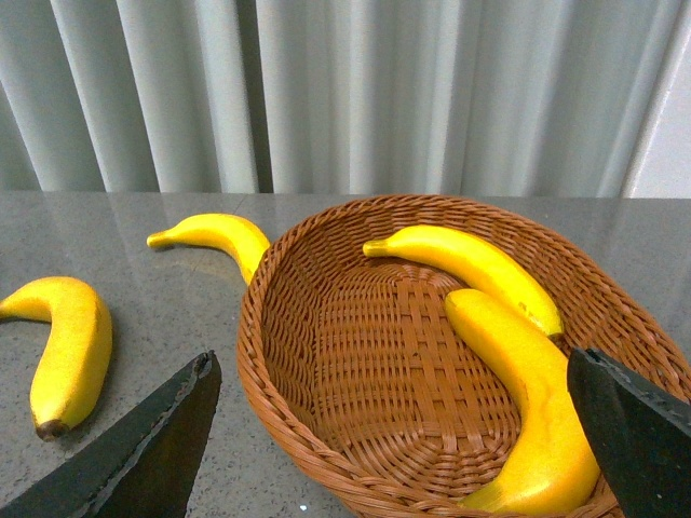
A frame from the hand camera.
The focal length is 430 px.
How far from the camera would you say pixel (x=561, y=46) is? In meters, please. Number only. 0.548
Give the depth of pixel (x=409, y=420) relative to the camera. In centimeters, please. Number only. 27.1
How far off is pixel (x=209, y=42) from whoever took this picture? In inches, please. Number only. 21.8
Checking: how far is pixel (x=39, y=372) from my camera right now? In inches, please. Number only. 10.7
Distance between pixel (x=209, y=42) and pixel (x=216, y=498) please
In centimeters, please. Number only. 53.6
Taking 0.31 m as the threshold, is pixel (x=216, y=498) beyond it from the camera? nope
